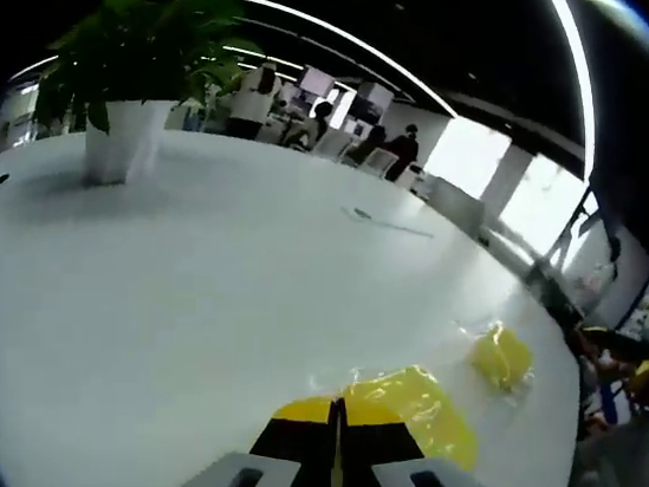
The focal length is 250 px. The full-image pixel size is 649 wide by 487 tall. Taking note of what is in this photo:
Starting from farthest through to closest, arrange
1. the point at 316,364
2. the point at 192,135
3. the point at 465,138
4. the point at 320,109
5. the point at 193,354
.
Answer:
the point at 465,138 > the point at 320,109 > the point at 192,135 > the point at 316,364 > the point at 193,354

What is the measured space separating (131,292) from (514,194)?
17.065 feet

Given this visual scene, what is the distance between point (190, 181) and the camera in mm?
361

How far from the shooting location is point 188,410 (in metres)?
0.10

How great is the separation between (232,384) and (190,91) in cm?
40.5

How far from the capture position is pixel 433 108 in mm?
5016

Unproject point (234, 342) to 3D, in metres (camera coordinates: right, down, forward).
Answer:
(-0.063, 0.066, 0.156)

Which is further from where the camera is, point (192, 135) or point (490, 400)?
point (192, 135)

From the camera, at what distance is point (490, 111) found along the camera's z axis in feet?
11.27

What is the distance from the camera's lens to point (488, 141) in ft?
13.35

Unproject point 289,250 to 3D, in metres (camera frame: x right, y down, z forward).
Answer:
(-0.041, 0.007, 0.290)

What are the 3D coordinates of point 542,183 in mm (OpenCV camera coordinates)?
(3899, -1294, 3206)

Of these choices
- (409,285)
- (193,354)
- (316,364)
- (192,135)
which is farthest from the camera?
(192,135)

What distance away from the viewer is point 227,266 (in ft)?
0.73

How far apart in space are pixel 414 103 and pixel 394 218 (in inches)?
247.10

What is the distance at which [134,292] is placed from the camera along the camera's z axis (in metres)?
0.15

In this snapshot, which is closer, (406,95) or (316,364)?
(316,364)

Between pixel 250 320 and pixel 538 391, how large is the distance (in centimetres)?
40.2

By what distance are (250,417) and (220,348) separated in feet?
0.17

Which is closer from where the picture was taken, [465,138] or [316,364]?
[316,364]

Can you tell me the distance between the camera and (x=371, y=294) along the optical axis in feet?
0.90

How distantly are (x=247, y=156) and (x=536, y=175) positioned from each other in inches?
197.23

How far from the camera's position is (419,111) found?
526.9cm
